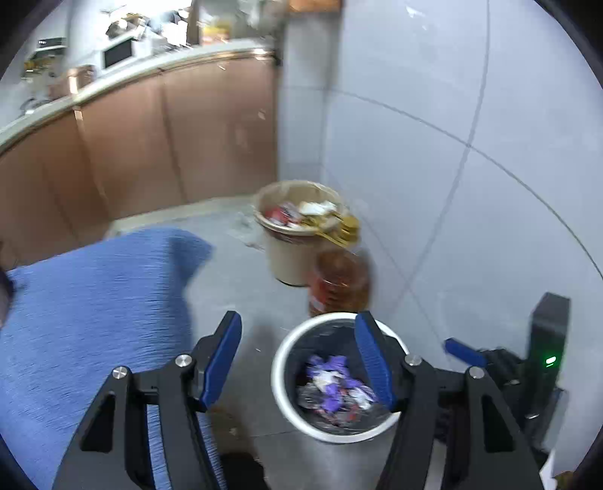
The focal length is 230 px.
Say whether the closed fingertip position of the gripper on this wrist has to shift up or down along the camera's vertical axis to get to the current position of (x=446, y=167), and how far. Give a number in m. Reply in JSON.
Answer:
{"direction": "up", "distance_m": 0.167}

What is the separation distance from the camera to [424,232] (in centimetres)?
37.2

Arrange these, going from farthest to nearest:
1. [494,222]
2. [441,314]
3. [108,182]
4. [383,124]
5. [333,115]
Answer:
[108,182], [333,115], [383,124], [441,314], [494,222]

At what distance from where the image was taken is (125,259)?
0.246 metres

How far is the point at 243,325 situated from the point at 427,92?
754 mm

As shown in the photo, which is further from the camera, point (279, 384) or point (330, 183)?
point (330, 183)

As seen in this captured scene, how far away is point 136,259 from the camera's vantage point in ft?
0.808

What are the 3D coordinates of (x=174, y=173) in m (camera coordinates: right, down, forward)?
(-0.554, -0.358, 0.883)

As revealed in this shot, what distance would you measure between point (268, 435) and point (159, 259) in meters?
0.508

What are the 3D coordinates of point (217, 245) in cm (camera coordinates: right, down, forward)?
(-34.5, -3.4, 94.4)

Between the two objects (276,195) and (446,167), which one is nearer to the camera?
(446,167)

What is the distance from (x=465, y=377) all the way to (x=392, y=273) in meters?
0.470

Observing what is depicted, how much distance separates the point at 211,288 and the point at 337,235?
0.514 metres

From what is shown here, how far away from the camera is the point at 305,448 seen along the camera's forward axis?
429 mm

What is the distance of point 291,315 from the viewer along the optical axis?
72.2cm

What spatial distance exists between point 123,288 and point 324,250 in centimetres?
49.1

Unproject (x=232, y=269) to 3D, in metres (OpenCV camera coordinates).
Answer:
(-0.250, 0.058, 0.853)

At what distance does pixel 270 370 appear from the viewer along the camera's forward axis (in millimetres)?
589

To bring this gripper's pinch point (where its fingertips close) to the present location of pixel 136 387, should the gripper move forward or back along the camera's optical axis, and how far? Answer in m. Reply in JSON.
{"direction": "back", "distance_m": 0.072}

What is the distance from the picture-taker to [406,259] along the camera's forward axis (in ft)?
1.448

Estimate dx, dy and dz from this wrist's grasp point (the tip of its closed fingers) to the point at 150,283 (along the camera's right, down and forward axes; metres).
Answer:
(-0.167, -0.001, 0.091)

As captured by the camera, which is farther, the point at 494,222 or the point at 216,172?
the point at 216,172

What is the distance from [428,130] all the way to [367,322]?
355 mm

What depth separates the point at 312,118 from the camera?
711 mm

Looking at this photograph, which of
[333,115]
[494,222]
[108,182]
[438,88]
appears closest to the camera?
[494,222]

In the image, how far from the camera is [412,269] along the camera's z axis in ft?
1.395

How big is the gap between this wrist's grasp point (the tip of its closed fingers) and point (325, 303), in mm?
505
